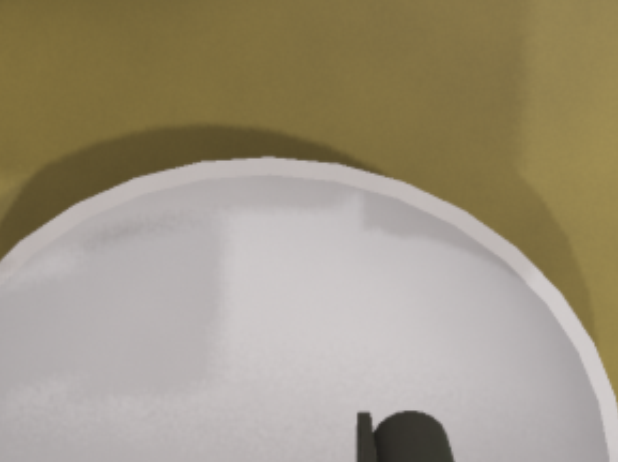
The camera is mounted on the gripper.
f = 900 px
What depth would a depth sensor at the camera report for the bowl at pixel column 227, row 405 in cm? Just the number.
19.8
How far would I have to move to get from point column 9, row 202 to the bowl at pixel column 227, row 405 in a straight line in cm? Just the number.
6.3
How much distance separates the camera from point column 63, row 253 in cm? Just the number.
16.5
